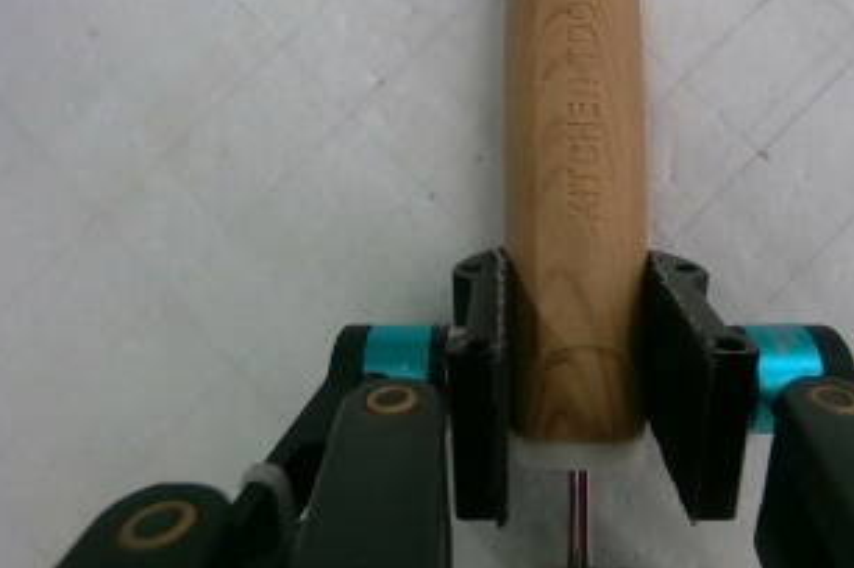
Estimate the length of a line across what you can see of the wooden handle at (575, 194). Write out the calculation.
Actual span ≈ 1.9 cm
Edge pixels: (507, 194), (643, 194)
Span in the image = 643 - 507 = 136 px
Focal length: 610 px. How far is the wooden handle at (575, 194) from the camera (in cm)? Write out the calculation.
Depth = focal length * actual span / span in the image = 610 * 1.9 / 136 = 8.5 cm
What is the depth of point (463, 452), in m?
0.07
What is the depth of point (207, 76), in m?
0.12
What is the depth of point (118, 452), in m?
0.11
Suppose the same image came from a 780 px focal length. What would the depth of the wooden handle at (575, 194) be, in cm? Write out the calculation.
Depth = focal length * actual span / span in the image = 780 * 1.9 / 136 = 10.9 cm
